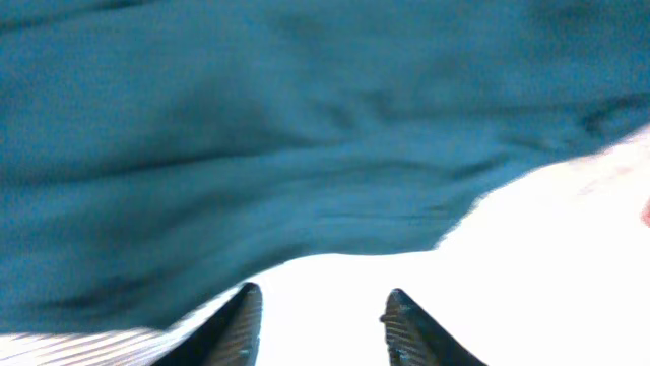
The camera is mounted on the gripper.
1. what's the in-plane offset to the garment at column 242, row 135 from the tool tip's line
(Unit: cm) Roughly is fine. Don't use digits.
Left five centimetres, up one centimetre
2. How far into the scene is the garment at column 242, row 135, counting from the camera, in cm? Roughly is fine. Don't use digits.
Nineteen centimetres
